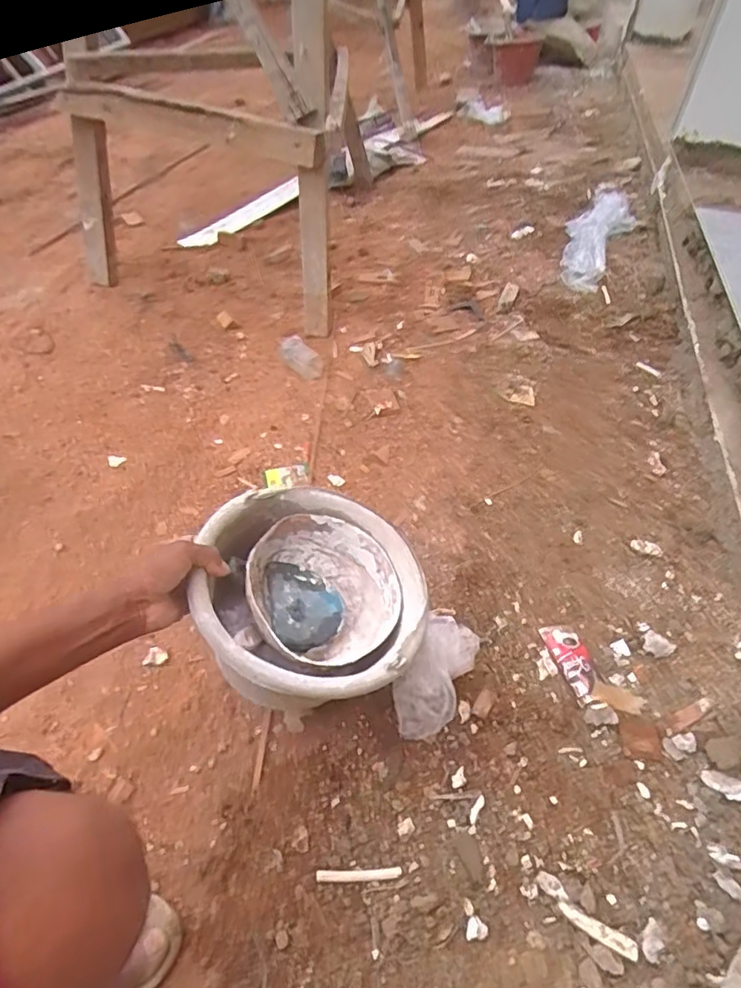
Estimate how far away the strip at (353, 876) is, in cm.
57.0
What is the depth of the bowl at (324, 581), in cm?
65.1
